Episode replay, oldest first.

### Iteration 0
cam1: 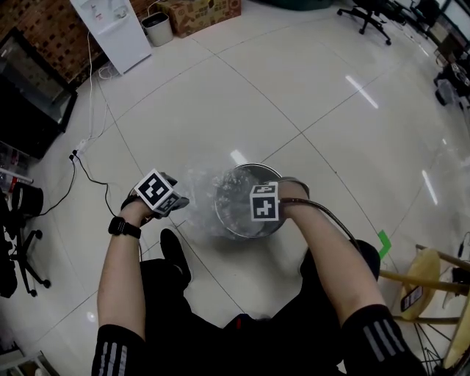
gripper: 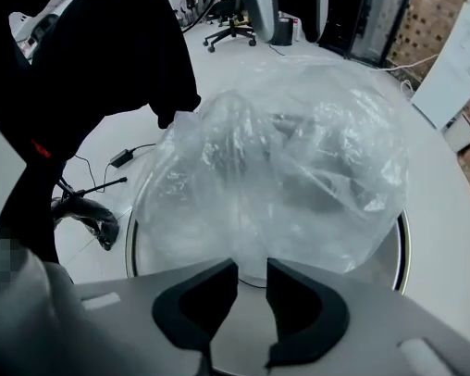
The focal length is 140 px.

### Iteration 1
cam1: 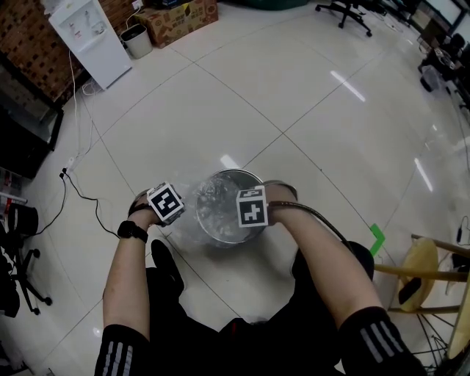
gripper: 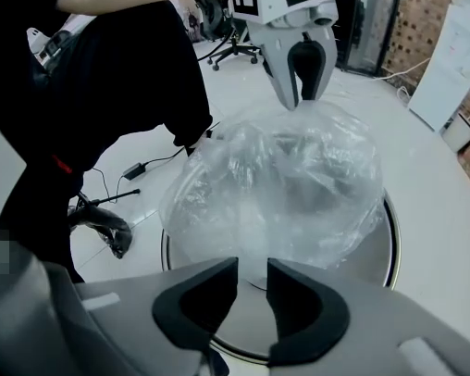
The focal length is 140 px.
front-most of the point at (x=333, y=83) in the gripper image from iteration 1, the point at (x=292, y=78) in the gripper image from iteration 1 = point at (x=292, y=78) in the gripper image from iteration 1
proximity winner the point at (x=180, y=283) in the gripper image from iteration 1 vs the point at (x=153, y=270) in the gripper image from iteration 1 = point at (x=180, y=283) in the gripper image from iteration 1
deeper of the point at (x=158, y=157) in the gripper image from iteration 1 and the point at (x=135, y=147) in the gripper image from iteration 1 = point at (x=135, y=147) in the gripper image from iteration 1
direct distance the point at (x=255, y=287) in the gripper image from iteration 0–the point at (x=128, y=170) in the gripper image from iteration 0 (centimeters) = 69.4
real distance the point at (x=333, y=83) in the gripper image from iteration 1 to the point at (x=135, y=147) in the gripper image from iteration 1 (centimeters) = 139.7
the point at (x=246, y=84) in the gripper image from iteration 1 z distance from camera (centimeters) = 86.0
